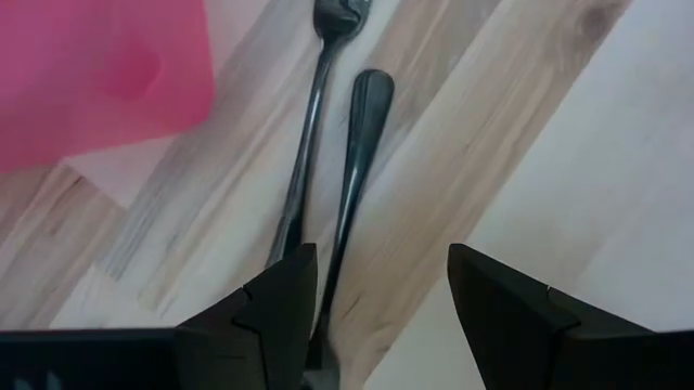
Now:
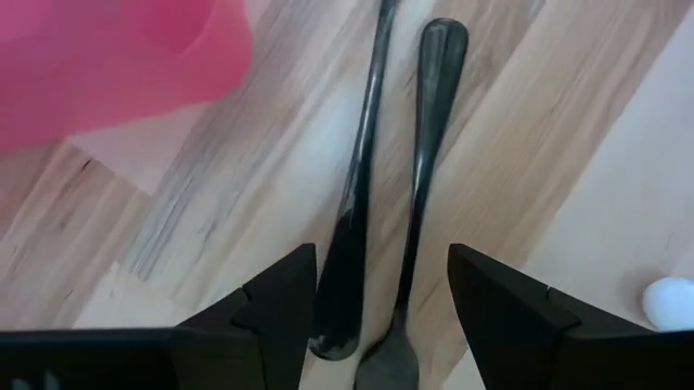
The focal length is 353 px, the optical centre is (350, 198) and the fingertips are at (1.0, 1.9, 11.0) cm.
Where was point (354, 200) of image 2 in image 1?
[290, 221]
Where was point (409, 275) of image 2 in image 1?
[332, 289]
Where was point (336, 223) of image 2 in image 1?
[274, 240]
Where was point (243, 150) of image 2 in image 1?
[204, 173]
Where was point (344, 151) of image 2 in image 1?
[285, 177]
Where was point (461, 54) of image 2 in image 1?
[388, 98]
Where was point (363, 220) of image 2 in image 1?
[298, 239]
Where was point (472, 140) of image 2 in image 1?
[395, 171]
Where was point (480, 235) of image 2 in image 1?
[400, 254]
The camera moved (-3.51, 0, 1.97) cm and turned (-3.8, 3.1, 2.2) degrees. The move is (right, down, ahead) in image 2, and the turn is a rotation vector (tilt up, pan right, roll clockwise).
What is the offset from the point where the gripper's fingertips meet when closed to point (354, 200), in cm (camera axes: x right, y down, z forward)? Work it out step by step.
Same point in image 1: (290, 221)
Lens distortion: small
With the camera's turn undone = (290, 221) rotated by (3.8, -3.1, -2.2) degrees = (271, 200)
Parallax in x = 271 - 354 = -83 px
Pixels from centre = 271 - 350 = -79 px
Depth = (focal length * move right - pixels from centre * move ahead) / parallax = (353 * (-3.51) - (-79) * 1.97) / (-83) = (-1239.03 - (-155.63)) / (-83) = -1083.4 / (-83) = 13.1 cm
Right of the camera = (x - centre x) * depth / focal length = (354 - 350) * 13.1 / 353 = 0.1 cm
Down from the camera = (y - centre y) * depth / focal length = (200 - 198) * 13.1 / 353 = 0.1 cm
Offset = (right, down, depth) - fingertips = (0.1, 0.1, 13.1) - (1.0, 1.9, 11.0) = (-0.9, -1.8, 2.1) cm
If I closed now, would that point be between the fingertips? no
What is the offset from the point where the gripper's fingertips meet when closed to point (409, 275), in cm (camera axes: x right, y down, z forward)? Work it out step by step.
Same point in image 1: (332, 289)
Lens distortion: small
With the camera's turn undone = (332, 289) rotated by (3.8, -3.1, -2.2) degrees = (316, 266)
Parallax in x = 316 - 409 = -93 px
Pixels from centre = 316 - 350 = -34 px
Depth = (focal length * move right - pixels from centre * move ahead) / parallax = (353 * (-3.51) - (-34) * 1.97) / (-93) = (-1239.03 - (-66.98)) / (-93) = -1172.05 / (-93) = 12.6 cm
Right of the camera = (x - centre x) * depth / focal length = (409 - 350) * 12.6 / 353 = 2.1 cm
Down from the camera = (y - centre y) * depth / focal length = (275 - 198) * 12.6 / 353 = 2.7 cm
Offset = (right, down, depth) - fingertips = (2.1, 2.7, 12.6) - (1.0, 1.9, 11.0) = (1.1, 0.8, 1.6) cm
If I closed now, would that point be between the fingertips? maybe
